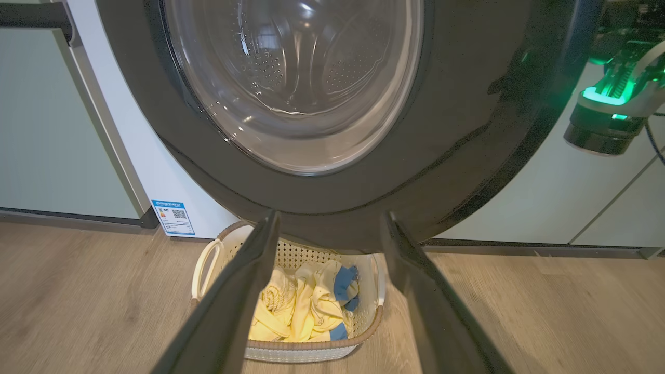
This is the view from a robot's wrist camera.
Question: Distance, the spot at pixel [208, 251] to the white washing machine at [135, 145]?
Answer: ~22.8 centimetres

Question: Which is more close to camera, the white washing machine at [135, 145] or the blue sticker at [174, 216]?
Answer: the white washing machine

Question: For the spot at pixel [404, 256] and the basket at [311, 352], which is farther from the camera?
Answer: the basket at [311, 352]

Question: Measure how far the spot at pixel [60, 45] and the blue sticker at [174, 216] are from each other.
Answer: ~35.5 centimetres

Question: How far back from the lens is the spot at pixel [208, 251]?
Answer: ~41.8 centimetres

